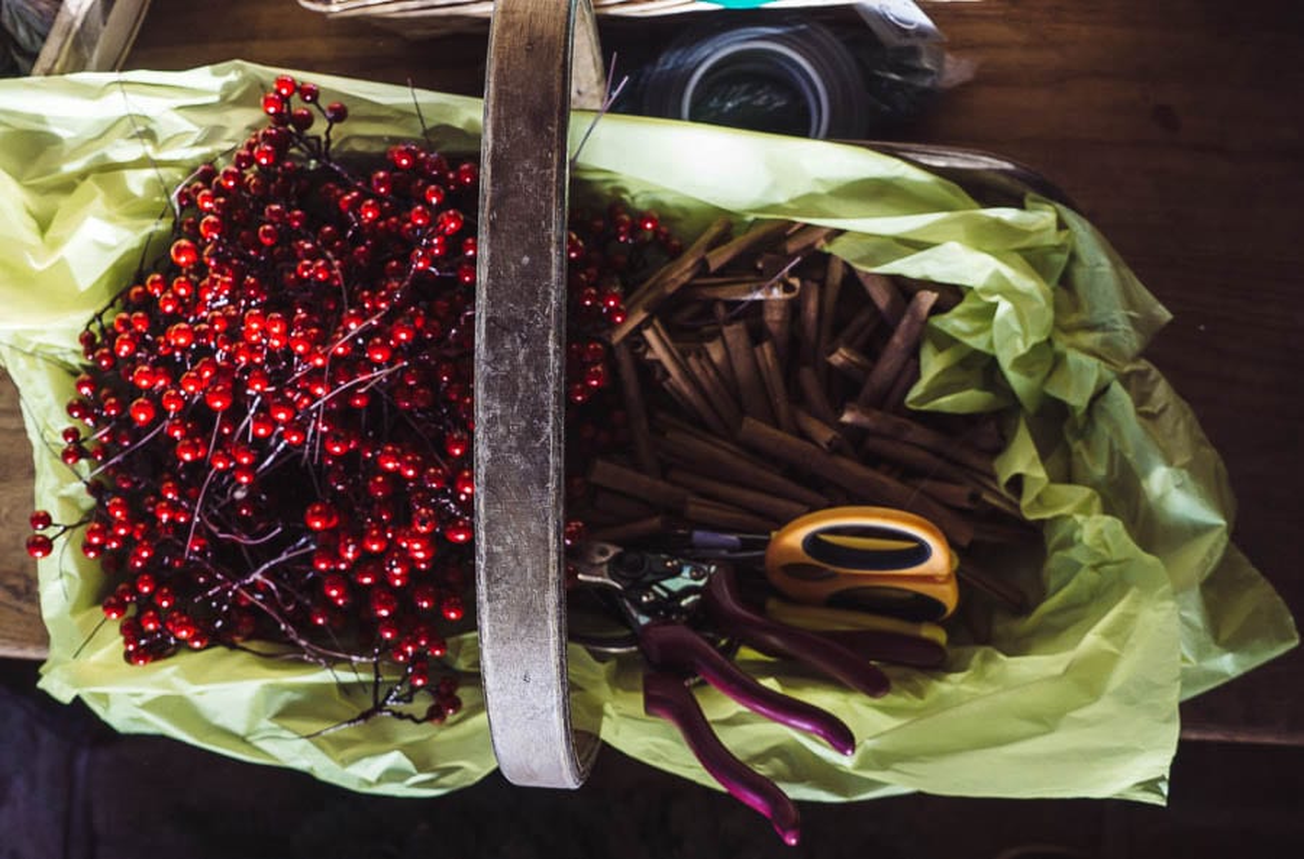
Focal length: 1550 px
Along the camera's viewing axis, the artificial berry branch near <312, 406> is 60.5 cm out.
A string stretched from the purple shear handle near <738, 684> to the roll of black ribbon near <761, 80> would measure 30.7 cm.
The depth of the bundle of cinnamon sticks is 69.6 cm.
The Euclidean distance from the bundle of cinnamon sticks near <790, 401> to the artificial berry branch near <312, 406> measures 21.4 cm.
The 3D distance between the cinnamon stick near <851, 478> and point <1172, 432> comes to 13.5 cm.
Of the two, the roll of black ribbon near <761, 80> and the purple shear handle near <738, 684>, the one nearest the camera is the purple shear handle.
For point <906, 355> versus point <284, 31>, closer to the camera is point <906, 355>.
